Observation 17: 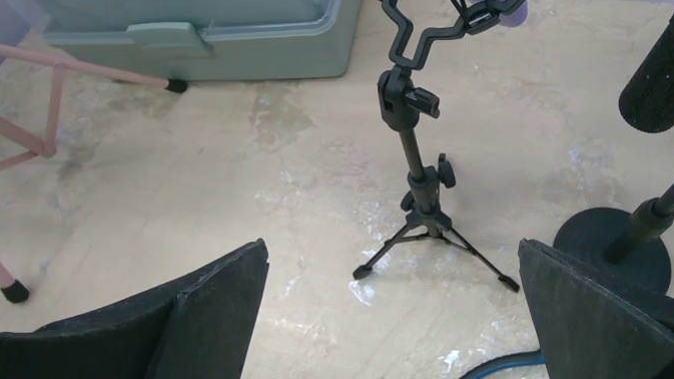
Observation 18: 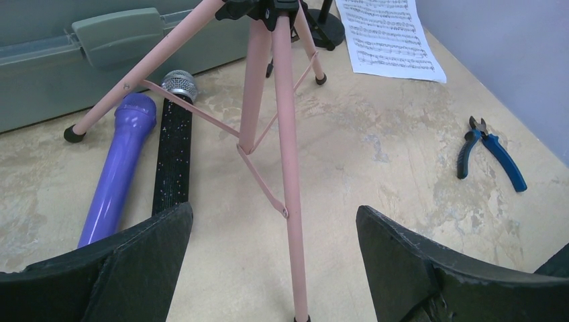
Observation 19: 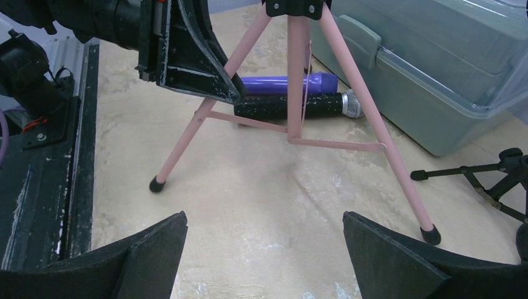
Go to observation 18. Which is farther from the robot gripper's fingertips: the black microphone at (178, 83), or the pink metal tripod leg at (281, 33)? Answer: the black microphone
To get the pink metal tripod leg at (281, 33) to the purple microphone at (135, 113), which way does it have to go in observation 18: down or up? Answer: down
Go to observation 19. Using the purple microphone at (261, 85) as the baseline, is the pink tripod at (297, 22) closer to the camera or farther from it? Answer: closer
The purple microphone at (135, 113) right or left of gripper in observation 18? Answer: left
